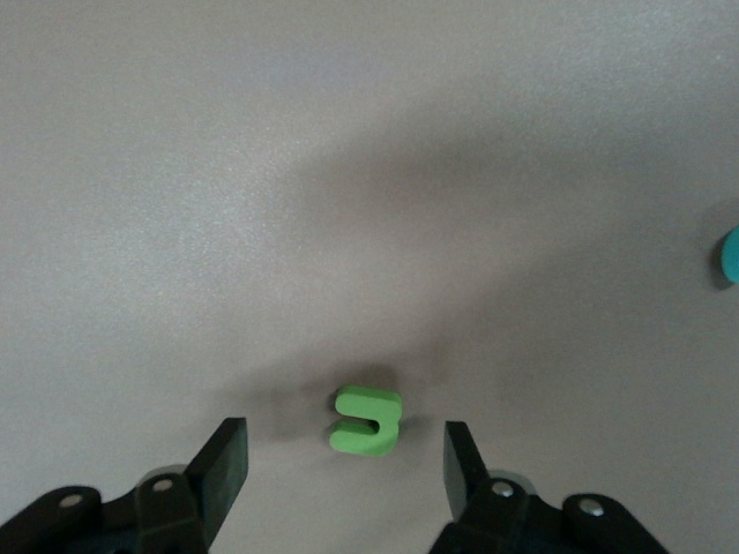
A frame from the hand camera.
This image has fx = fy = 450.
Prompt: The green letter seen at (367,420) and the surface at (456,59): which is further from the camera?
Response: I think the green letter seen at (367,420).

